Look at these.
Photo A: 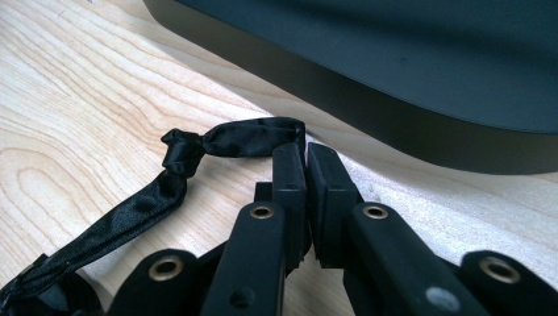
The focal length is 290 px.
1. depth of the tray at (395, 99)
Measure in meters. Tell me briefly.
0.094m.
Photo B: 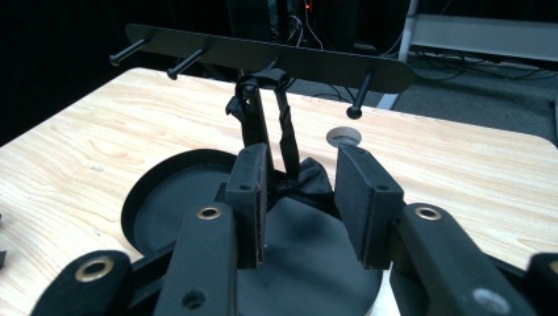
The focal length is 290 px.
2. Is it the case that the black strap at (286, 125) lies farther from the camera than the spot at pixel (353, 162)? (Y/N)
Y.
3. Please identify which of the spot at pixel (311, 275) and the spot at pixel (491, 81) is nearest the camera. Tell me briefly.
The spot at pixel (311, 275) is the nearer one.
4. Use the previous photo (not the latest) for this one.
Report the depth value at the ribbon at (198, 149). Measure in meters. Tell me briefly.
Maybe 0.103m.
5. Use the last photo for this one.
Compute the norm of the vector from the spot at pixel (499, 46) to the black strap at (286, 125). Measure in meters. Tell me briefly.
Just about 1.528m.
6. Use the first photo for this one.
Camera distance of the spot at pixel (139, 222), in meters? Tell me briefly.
About 0.097m.
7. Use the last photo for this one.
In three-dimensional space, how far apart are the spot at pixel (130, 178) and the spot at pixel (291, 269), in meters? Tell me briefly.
The distance is about 0.267m.
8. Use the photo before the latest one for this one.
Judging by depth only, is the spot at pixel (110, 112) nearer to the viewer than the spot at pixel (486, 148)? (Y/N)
N.
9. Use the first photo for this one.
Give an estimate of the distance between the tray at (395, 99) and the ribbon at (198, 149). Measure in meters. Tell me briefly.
Looks like 0.070m.
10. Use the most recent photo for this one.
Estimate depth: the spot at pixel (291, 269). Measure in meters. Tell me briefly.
That's 0.277m.
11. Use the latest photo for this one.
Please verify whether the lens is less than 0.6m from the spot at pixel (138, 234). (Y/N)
Y.
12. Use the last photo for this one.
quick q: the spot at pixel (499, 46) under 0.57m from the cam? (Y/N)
N.
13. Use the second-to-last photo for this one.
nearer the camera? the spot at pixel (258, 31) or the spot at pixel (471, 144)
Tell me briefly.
The spot at pixel (471, 144), it seems.
